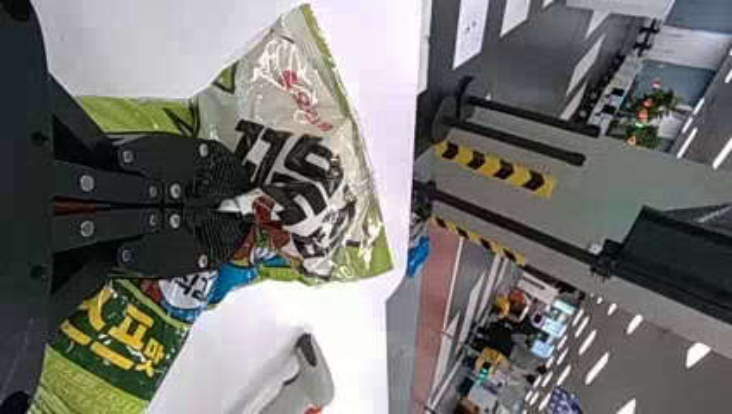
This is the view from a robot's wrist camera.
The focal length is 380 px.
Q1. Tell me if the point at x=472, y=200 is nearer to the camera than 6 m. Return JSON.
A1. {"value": true}

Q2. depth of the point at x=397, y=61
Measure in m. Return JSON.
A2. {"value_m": 0.47}

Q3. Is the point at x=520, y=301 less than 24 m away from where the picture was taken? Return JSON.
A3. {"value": true}

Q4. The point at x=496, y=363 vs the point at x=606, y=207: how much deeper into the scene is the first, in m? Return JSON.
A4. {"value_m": 5.81}

